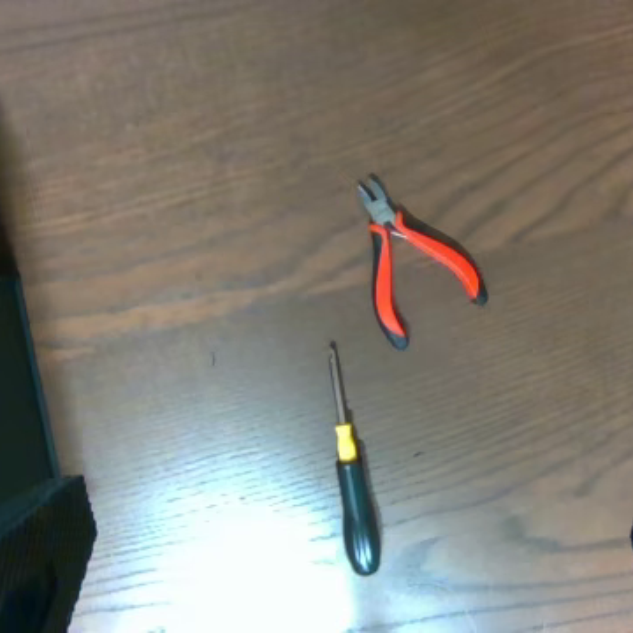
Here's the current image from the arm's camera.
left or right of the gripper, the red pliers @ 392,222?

right

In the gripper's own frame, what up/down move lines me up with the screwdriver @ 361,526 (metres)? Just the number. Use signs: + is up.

-0.207

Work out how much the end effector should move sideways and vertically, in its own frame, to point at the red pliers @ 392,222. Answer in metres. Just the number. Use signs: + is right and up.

(0.020, -0.027)

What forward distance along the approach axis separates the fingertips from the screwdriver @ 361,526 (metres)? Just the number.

0.207

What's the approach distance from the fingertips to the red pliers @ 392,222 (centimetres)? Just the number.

28.5

